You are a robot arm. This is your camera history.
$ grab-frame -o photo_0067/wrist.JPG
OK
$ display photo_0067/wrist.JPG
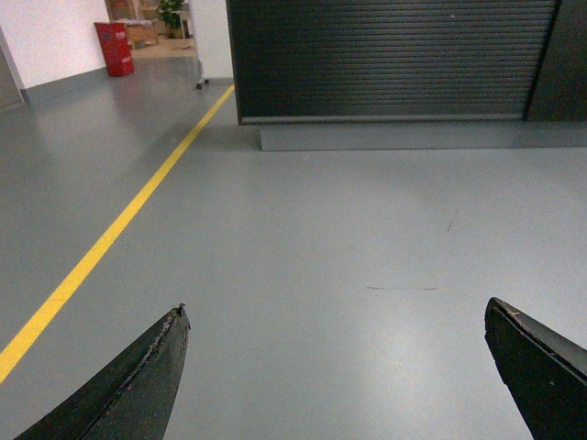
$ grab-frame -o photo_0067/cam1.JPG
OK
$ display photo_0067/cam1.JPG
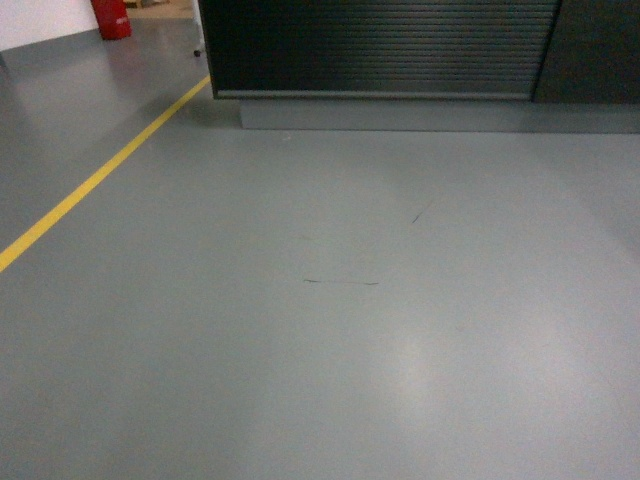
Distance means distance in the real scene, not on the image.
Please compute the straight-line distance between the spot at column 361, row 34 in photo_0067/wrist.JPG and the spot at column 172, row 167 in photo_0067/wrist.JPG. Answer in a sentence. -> I get 1.03 metres.
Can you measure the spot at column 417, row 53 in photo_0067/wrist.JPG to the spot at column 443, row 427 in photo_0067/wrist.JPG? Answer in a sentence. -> They're about 1.45 metres apart.
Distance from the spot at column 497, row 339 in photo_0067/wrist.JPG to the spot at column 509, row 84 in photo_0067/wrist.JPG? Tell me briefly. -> Roughly 1.90 metres in a straight line.
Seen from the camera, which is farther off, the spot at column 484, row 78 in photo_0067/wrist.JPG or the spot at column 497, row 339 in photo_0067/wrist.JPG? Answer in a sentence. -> The spot at column 484, row 78 in photo_0067/wrist.JPG is more distant.
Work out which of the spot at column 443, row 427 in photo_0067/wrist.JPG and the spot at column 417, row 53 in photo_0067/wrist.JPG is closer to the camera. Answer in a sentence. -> The spot at column 443, row 427 in photo_0067/wrist.JPG is in front.
